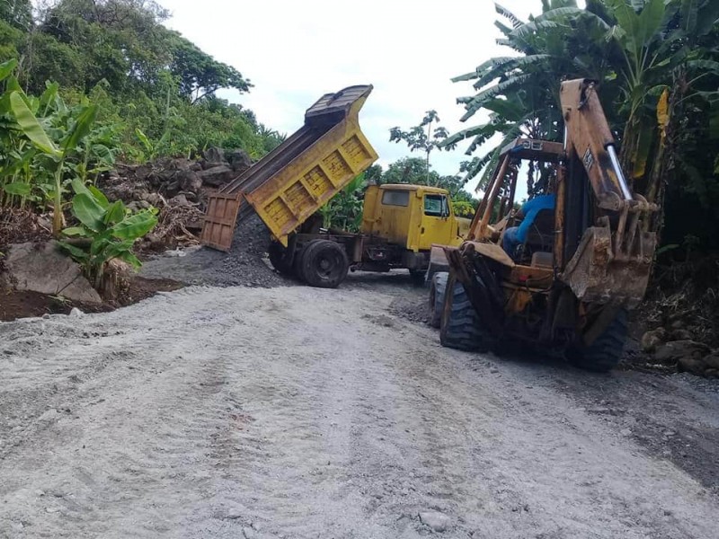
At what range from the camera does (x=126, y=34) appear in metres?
27.3

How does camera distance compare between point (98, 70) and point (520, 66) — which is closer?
point (520, 66)

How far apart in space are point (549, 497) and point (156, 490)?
2.26m

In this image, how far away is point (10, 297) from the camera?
7602mm

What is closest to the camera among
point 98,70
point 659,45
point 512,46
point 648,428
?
point 648,428

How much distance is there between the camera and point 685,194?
12172 mm

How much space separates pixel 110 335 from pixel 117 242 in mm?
1752

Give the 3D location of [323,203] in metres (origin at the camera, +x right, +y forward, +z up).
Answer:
(-0.68, 13.25, 1.27)

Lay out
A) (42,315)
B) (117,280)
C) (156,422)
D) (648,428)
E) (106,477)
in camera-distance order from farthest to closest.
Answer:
(117,280) > (42,315) > (648,428) > (156,422) > (106,477)

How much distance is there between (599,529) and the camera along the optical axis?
373cm

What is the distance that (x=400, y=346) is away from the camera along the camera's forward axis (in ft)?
27.2

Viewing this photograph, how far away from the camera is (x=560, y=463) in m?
4.72

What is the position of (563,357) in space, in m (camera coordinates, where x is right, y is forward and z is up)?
(2.58, 8.72, -1.12)

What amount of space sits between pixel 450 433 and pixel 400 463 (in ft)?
2.77

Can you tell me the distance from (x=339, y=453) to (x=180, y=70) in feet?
128

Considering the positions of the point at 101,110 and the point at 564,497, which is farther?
the point at 101,110

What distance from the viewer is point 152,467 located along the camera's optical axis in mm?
3971

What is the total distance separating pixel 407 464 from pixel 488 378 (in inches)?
114

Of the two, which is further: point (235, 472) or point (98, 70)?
point (98, 70)

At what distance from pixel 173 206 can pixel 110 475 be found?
13.2 metres

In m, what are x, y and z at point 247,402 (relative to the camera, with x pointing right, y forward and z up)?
(-0.85, 5.21, -1.01)

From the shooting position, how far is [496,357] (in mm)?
8234

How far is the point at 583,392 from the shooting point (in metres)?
6.87
